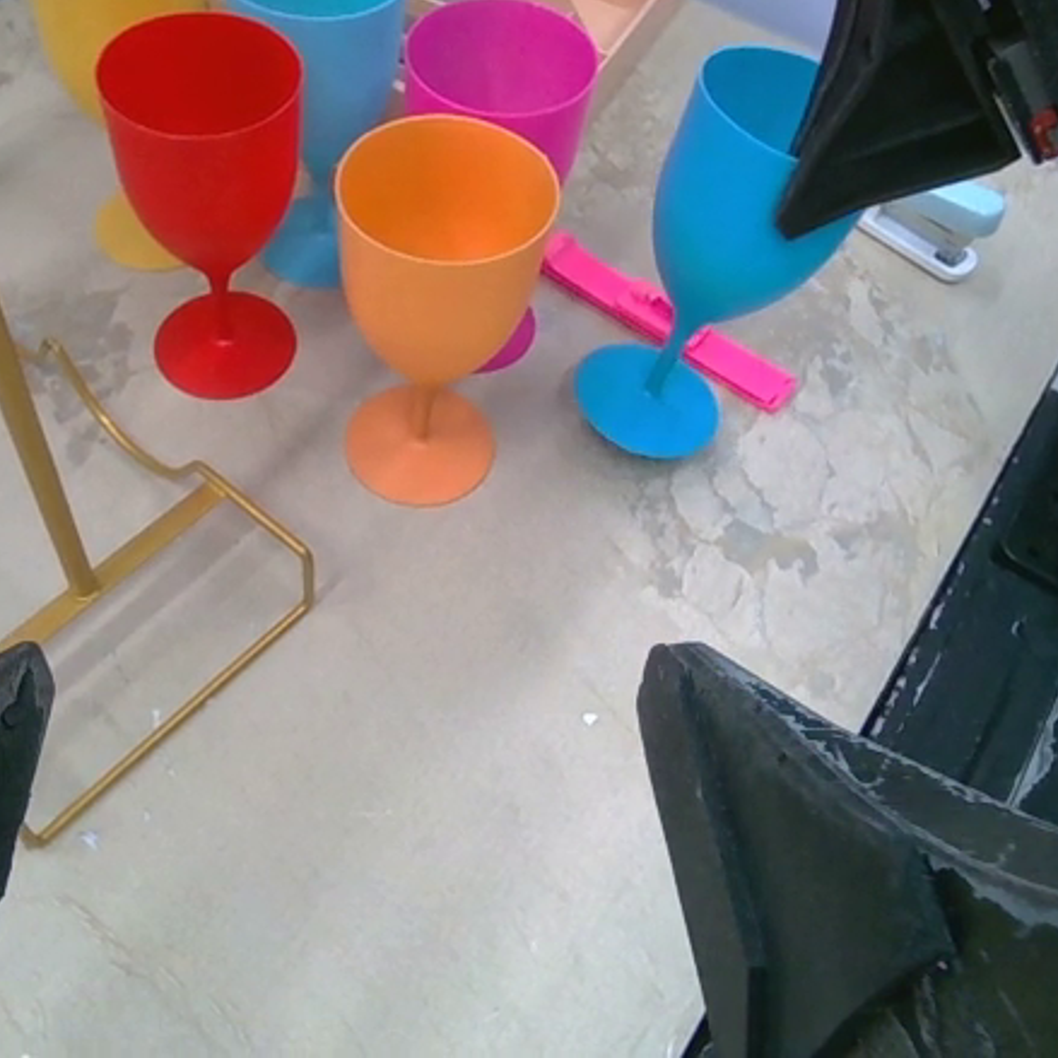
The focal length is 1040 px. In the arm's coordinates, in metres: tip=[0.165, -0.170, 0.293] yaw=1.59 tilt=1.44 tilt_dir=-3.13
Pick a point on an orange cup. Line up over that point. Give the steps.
Orange cup: at (444, 184)
Where the gripper would land: (361, 1000)
Error right in the picture ≈ 0.025 m
Error up in the picture ≈ 0.285 m
Picture right, in the arm's axes = (cos(yaw), sin(yaw)) = (cos(1.59), sin(1.59)) = (-0.019, 1.000)
Picture up, in the arm's axes = (-sin(yaw), cos(yaw)) = (-1.000, -0.019)
Move = error right × picture right + error up × picture up = 0.025 × (-0.019, 1.000) + 0.285 × (-1.000, -0.019) = (-0.285, 0.020) m
Target = tip + move = (0.165, -0.170) + (-0.285, 0.020) = (-0.120, -0.150) m
Length of the move = √((-0.285)² + 0.020²) = 0.286 m
Lined up to begin with (within 0.02 m)? 0.286 ≥ 0.02, so no
